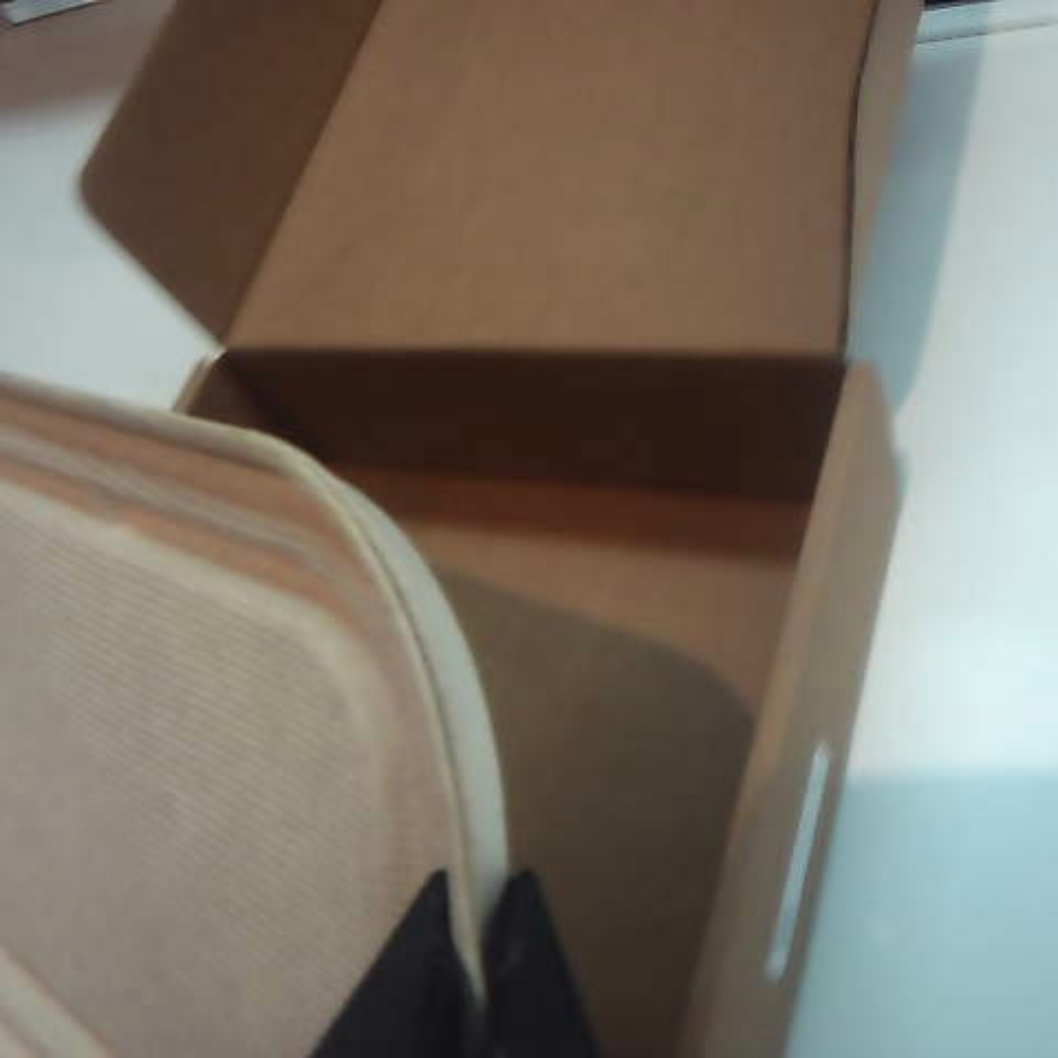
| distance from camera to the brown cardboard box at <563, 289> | 26 centimetres. |
